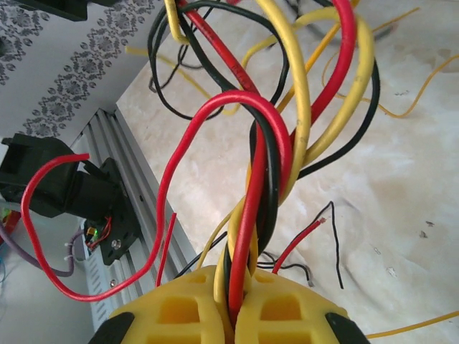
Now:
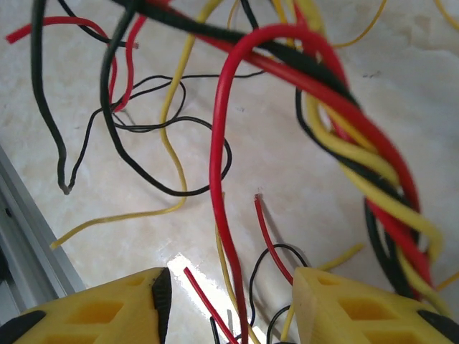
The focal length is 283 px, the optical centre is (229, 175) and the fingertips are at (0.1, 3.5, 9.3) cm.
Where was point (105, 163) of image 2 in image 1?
[209, 161]
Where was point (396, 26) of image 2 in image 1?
[423, 57]
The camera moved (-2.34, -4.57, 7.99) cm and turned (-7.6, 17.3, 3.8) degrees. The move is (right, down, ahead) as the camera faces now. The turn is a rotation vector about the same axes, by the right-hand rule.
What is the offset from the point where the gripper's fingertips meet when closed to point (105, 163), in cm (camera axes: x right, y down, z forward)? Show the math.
Match in image 1: (209, 161)
Lens distortion: small
Without the rotation = (209, 161) rotated by (7.6, -17.3, -3.8) degrees = (115, 125)
Parallax in y = 125 - 163 = -38 px
Pixels from centre = 125 - 175 = -50 px
Depth = (focal length × move down - pixels from centre × move ahead) / parallax = (283 × (-4.57) - (-50) × 7.99) / (-38) = (-1293.31 - (-399.5)) / (-38) = -893.81 / (-38) = 23.5 cm
Right of the camera = (x - centre x) × depth / focal length = (105 - 229) × 23.5 / 283 = -10.3 cm
Down from the camera = (y - centre y) × depth / focal length = (163 - 175) × 23.5 / 283 = -1.0 cm
Offset = (right, down, depth) - fingertips = (-10.3, -1.0, 23.5) - (0.1, 3.5, 9.3) = (-10.4, -4.5, 14.2) cm
If I closed now, would that point be between the fingertips? no
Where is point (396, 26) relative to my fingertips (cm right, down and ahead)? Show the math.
Match in image 1: (423, 57)
Lens distortion: small
Without the rotation = (423, 57) rotated by (7.6, -17.3, -3.8) degrees = (316, 21)
Parallax in x = 316 - 396 = -80 px
Pixels from centre = 316 - 229 = 87 px
Depth = (focal length × move right - pixels from centre × move ahead) / parallax = (283 × (-2.34) - 87 × 7.99) / (-80) = (-662.22 - 695.13) / (-80) = -1357.35 / (-80) = 17.0 cm
Right of the camera ≈ 10.1 cm
Down from the camera ≈ -9.1 cm
Offset = (right, down, depth) - fingertips = (10.1, -9.1, 17.0) - (0.1, 3.5, 9.3) = (10.0, -12.6, 7.7) cm
If I closed now, would that point be between the fingertips? no
